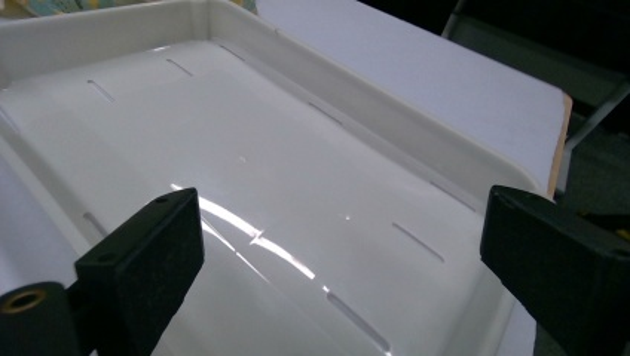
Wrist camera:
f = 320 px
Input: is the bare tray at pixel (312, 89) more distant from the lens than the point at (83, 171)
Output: Yes
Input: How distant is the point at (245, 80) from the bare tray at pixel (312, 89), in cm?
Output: 5.9
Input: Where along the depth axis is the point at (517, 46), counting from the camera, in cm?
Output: 137.0
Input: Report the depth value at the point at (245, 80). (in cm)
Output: 27.9
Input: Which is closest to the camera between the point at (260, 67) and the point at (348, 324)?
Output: point at (348, 324)
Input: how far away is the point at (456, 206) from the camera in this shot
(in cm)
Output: 22.1
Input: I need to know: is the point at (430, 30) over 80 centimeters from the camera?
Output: Yes
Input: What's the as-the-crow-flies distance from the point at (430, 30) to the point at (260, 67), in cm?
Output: 157.8
